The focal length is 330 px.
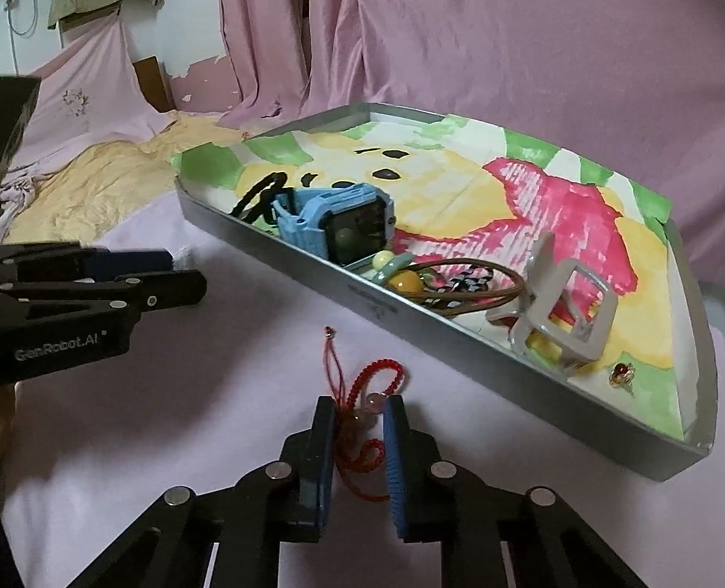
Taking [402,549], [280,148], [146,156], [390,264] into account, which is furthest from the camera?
[146,156]

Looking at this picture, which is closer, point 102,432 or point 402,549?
point 402,549

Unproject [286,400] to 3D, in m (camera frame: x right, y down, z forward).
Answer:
(-0.031, 0.043, 0.127)

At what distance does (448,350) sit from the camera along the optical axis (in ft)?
0.41

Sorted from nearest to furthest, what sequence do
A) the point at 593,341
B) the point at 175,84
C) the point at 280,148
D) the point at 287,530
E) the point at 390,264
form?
1. the point at 287,530
2. the point at 593,341
3. the point at 390,264
4. the point at 280,148
5. the point at 175,84

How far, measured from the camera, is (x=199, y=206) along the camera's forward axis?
0.592 feet

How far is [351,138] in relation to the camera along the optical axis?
1.045 ft

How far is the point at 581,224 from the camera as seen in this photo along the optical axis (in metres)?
0.22

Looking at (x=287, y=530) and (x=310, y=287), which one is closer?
(x=287, y=530)

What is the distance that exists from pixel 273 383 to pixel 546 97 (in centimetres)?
90.8

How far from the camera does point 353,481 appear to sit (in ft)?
0.34

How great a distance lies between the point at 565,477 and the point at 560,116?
34.73 inches

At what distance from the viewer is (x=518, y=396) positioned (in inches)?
4.59

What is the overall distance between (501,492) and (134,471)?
0.450 ft

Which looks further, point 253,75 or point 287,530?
point 253,75

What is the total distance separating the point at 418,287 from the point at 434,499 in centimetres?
9.6

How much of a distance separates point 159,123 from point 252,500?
2.32 m

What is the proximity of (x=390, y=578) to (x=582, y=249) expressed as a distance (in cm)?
23.1

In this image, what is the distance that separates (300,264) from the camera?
0.496 ft

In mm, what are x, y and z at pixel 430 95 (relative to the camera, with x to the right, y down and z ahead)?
(186, -545, 775)

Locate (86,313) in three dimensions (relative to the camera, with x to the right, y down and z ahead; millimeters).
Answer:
(-92, 4, 82)

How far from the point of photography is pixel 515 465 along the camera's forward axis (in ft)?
0.35

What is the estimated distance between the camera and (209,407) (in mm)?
123
